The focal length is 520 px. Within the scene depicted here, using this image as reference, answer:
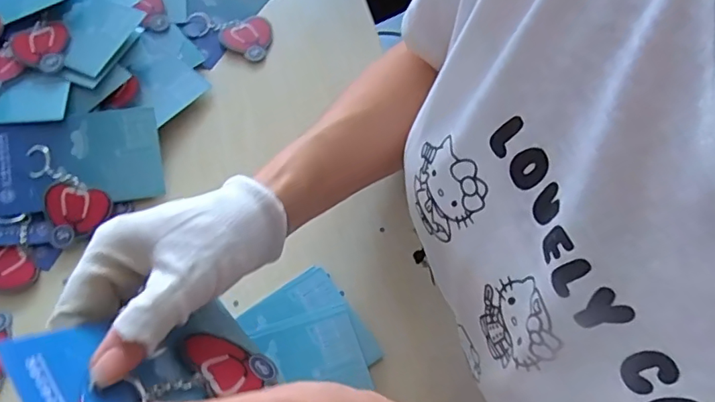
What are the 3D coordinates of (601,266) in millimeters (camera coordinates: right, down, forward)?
(93, 26, 215)

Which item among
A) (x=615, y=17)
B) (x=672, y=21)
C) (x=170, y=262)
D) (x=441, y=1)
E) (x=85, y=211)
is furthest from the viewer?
(x=85, y=211)

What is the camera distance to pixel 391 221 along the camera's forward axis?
0.419 metres

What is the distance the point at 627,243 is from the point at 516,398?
100 mm

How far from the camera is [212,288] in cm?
23.3

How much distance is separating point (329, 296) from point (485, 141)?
0.588ft

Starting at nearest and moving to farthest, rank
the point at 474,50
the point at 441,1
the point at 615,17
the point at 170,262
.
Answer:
the point at 615,17 < the point at 170,262 < the point at 474,50 < the point at 441,1

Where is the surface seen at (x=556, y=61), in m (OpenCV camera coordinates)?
(0.077, -0.054, 0.220)

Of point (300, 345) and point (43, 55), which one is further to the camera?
point (43, 55)

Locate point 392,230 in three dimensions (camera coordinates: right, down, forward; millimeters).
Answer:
(25, 24, 415)

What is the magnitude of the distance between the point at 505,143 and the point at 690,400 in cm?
12.1

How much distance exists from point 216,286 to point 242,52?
0.327m

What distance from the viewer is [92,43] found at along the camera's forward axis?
17.09 inches

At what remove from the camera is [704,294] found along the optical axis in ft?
0.627

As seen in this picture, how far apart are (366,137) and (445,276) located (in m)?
0.100

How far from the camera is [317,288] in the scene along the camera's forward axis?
0.383 m

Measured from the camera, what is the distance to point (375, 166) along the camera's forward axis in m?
0.347

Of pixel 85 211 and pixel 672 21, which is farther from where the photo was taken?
pixel 85 211

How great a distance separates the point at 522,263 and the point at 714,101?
0.107 m

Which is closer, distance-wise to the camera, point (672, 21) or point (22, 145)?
point (672, 21)

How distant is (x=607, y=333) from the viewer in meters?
0.221

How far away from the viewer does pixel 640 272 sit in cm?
20.6

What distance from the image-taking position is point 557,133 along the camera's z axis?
0.226 m
